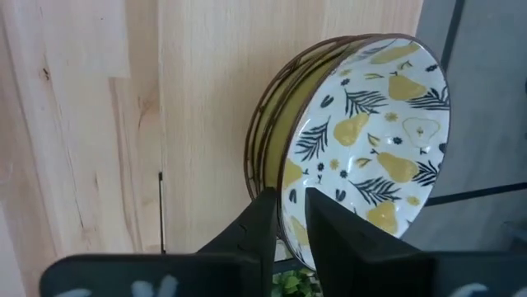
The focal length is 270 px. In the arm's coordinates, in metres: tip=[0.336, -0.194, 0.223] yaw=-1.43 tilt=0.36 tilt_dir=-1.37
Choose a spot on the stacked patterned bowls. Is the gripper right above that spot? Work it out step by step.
Stacked patterned bowls: at (361, 140)
Going straight down, the gripper lands at: (240, 143)
Gap right in the image ≈ 0.063 m
Gap up in the image ≈ 0.006 m
Image right, in the arm's axes = (cos(yaw), sin(yaw)) = (cos(-1.43), sin(-1.43)) = (0.140, -0.990)
Image up, in the arm's axes = (-sin(yaw), cos(yaw)) = (0.990, 0.140)
Move = gap right · image right + gap up · image up = 0.063 · (0.140, -0.990) + 0.006 · (0.990, 0.140) = (0.015, -0.062) m
New position = tip + move = (0.336, -0.194) + (0.015, -0.062) = (0.351, -0.256) m
Length of the move = √(0.015² + (-0.062)²) = 0.064 m
Lined up (within 0.02 m)? 0.064 ≥ 0.02, so no
